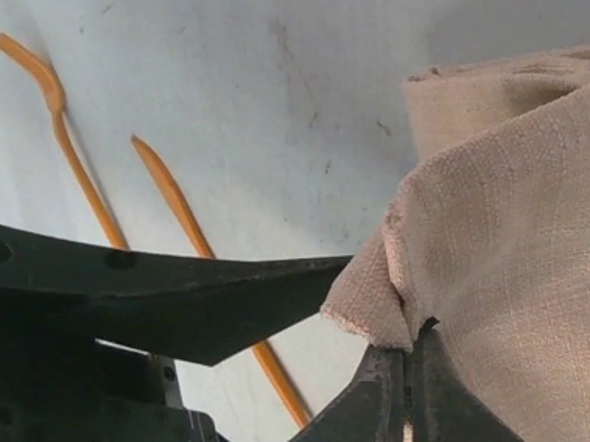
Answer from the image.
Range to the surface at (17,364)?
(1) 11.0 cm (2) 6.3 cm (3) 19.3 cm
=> 3
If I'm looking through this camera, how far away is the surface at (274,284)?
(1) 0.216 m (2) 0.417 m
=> 1
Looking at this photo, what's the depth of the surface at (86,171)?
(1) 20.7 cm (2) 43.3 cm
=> 2
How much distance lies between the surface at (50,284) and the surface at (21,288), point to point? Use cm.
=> 0.8 cm.
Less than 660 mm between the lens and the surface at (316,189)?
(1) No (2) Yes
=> 2
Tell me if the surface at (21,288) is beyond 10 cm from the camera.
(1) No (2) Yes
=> 2
